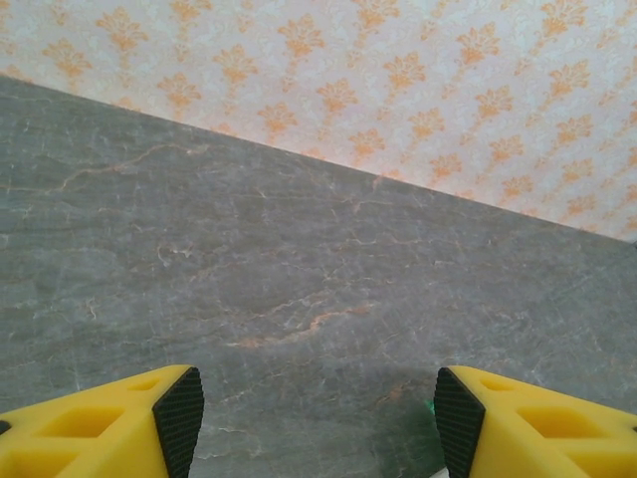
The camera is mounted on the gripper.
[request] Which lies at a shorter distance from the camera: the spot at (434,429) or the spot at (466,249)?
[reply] the spot at (434,429)
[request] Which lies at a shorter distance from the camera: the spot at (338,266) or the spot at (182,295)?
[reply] the spot at (182,295)
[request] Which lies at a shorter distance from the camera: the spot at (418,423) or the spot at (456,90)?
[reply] the spot at (418,423)
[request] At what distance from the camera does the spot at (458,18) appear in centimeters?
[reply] 46.6cm
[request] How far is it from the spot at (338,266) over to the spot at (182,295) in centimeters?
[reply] 19.3cm
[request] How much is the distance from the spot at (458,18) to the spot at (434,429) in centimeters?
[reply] 47.2cm
